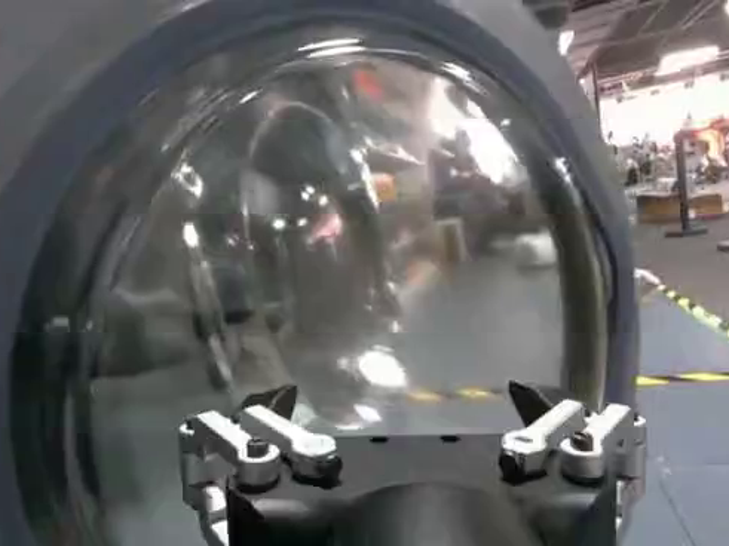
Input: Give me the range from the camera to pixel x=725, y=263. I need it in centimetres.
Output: 332.8 cm
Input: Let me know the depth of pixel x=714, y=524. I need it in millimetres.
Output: 868 mm
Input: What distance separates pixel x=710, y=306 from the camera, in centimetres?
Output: 233.0 cm
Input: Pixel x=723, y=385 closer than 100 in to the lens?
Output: yes
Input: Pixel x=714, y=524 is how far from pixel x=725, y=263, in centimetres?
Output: 315.4 cm
